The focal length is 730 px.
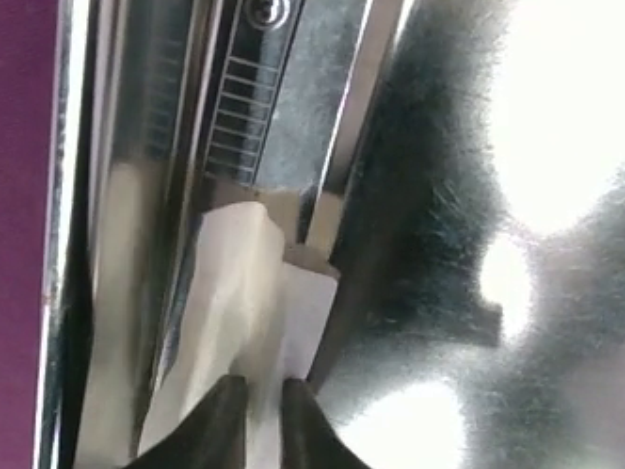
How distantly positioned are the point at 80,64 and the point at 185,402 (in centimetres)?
8.2

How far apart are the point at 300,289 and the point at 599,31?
6.6cm

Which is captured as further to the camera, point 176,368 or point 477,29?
point 176,368

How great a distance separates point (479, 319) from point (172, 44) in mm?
74

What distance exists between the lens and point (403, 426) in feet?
0.50

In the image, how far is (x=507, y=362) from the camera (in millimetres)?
143

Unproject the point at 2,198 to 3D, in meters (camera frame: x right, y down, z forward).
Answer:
(-0.058, -0.007, 0.137)

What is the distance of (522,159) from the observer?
0.12m

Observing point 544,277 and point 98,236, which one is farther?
point 544,277

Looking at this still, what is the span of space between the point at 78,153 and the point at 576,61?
7.8 centimetres

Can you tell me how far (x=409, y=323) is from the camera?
0.14 m

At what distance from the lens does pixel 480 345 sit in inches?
5.58

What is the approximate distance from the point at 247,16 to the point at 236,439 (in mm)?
67

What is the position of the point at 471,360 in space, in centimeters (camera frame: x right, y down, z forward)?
(3.1, 2.5, 14.3)

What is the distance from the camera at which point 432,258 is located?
5.33 inches

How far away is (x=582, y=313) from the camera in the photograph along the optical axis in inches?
5.37

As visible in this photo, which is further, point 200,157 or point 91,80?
point 200,157

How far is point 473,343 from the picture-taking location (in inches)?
5.58

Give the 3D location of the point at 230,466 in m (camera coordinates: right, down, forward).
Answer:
(-0.012, 0.034, 0.106)

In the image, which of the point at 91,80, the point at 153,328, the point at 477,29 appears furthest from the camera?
the point at 153,328

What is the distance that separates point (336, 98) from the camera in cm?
12.5

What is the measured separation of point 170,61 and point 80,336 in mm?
50

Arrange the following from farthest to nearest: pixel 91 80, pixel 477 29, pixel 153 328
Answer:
pixel 153 328, pixel 477 29, pixel 91 80
